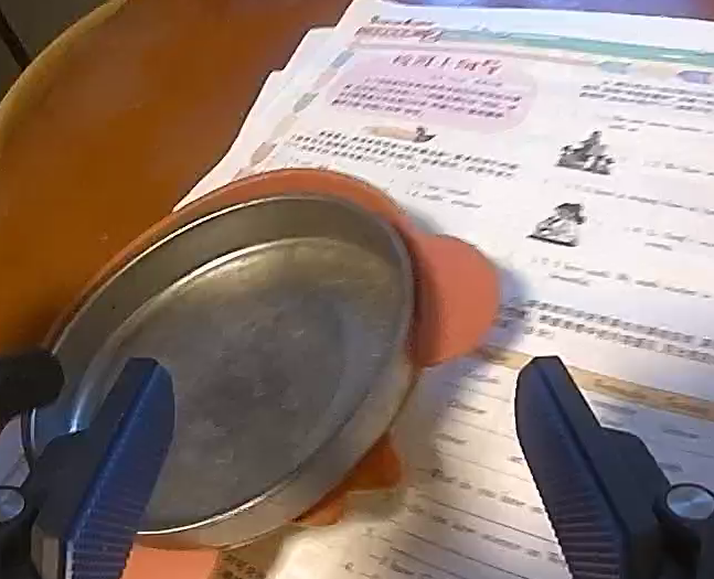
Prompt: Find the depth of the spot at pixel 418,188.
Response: 0.283 metres

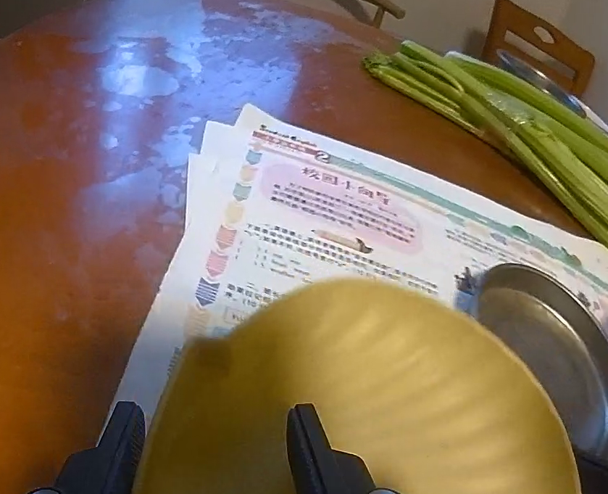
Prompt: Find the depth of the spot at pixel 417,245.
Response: 0.277 metres

